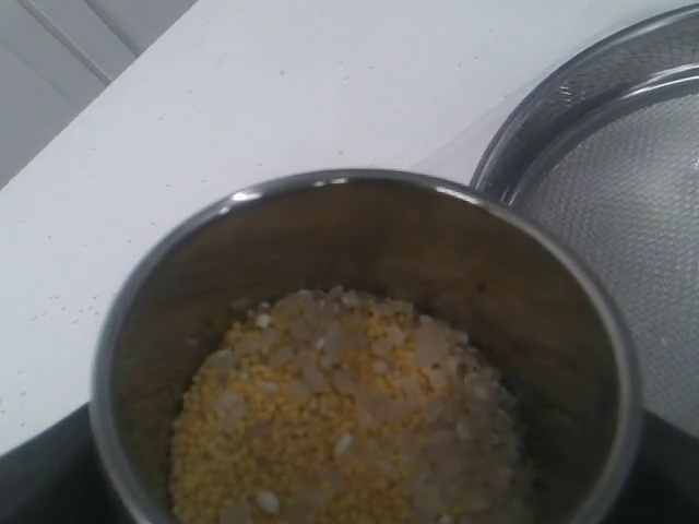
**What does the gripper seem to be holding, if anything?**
a metal cup of grains

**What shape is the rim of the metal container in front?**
The rim is round.

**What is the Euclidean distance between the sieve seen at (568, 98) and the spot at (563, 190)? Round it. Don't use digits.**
four centimetres

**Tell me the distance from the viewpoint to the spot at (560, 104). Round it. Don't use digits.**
twenty-four centimetres

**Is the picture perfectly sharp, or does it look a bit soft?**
It looks a bit soft and blurry, especially close to the camera.

